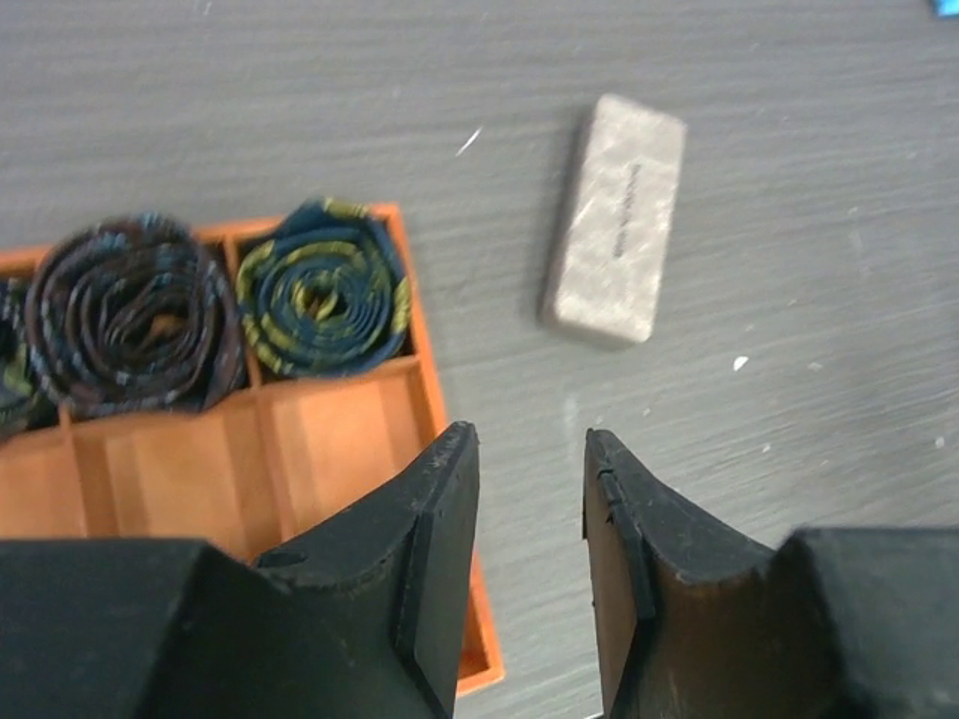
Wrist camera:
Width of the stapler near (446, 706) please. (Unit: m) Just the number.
no stapler visible
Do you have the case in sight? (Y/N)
Y
